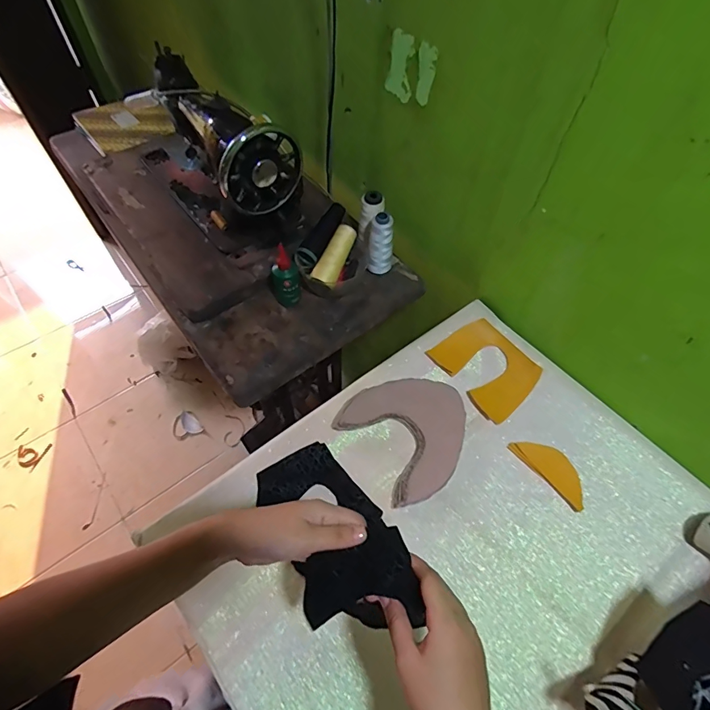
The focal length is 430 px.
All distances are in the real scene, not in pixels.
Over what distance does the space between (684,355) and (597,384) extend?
14.4 centimetres

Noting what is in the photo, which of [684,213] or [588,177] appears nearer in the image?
[684,213]

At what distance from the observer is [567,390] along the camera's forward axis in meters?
0.641

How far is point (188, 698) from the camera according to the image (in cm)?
45.9

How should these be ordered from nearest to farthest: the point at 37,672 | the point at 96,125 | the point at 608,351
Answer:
the point at 37,672 < the point at 608,351 < the point at 96,125

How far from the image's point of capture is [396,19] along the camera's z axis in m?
0.576

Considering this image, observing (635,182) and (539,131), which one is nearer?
(635,182)

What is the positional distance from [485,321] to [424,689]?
504 mm

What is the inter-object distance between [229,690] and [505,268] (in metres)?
0.641

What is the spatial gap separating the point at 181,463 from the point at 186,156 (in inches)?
34.34

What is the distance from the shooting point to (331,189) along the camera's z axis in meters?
0.884

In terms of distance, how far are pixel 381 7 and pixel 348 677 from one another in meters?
0.827

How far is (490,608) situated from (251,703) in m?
0.277

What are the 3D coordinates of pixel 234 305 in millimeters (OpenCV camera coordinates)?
(-204, -84, 728)

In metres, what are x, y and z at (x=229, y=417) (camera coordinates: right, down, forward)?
(-0.403, 0.202, 1.383)

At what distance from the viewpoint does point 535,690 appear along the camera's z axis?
1.480 ft

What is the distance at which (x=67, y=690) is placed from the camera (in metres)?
0.386

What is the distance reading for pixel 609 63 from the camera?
0.414 meters

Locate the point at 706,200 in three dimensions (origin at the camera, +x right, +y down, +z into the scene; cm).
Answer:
(33.6, -14.8, 41.2)

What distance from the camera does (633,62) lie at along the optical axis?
399 millimetres

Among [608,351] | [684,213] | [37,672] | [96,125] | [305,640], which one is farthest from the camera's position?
[96,125]

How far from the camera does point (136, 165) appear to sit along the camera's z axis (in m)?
0.900

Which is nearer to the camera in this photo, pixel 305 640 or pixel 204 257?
pixel 305 640
